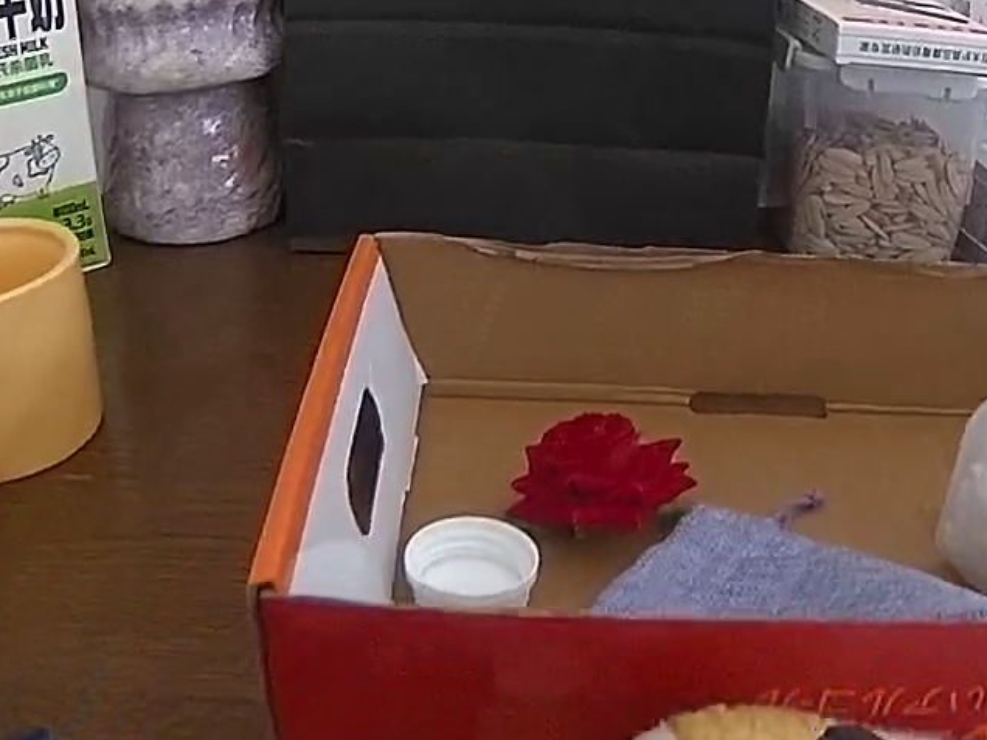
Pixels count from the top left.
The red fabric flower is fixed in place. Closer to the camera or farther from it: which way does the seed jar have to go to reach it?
closer

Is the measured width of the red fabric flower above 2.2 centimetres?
Yes.

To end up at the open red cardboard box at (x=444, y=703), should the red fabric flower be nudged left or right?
left

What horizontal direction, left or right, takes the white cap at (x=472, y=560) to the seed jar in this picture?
right

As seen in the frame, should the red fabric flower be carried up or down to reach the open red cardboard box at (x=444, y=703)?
down

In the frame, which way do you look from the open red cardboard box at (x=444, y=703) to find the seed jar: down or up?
up

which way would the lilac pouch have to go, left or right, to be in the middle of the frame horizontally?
left

